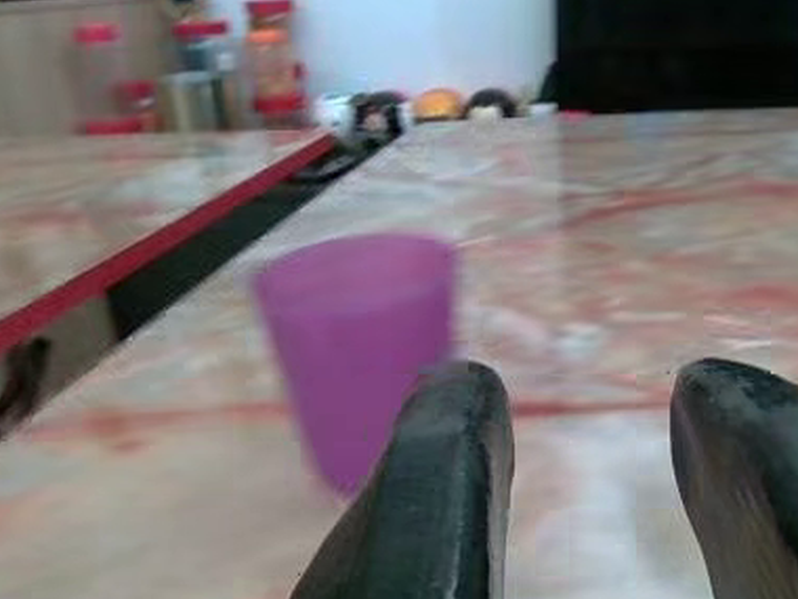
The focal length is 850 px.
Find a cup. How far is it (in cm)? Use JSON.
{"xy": [368, 331], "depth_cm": 27.2}
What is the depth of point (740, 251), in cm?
53.4
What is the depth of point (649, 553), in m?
0.272
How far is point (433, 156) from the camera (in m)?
0.869
